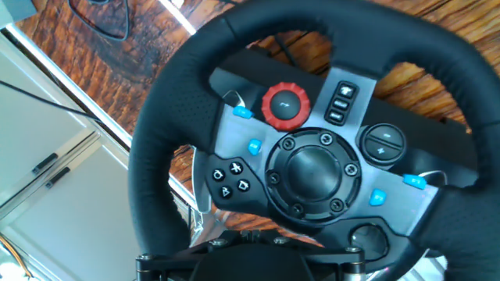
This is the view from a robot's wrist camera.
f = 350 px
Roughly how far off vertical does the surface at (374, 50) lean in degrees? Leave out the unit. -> 62
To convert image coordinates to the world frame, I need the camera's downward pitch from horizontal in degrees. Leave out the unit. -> 45
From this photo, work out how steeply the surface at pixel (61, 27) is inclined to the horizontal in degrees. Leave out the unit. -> 0
